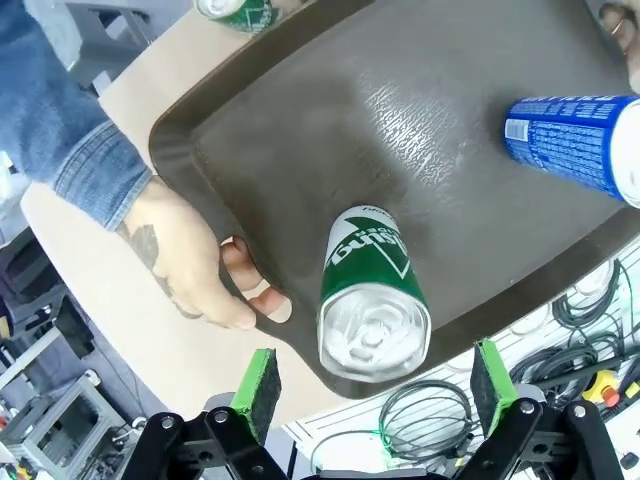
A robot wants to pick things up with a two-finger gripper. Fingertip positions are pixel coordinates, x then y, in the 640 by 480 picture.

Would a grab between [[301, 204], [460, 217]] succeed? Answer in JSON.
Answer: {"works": false, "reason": "misses"}

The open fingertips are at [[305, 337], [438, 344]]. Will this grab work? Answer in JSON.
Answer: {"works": true}

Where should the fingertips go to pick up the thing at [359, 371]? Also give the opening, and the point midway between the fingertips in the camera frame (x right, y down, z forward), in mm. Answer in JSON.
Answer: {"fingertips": [[301, 305], [446, 299]], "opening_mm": 74, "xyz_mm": [27, 30, 179]}

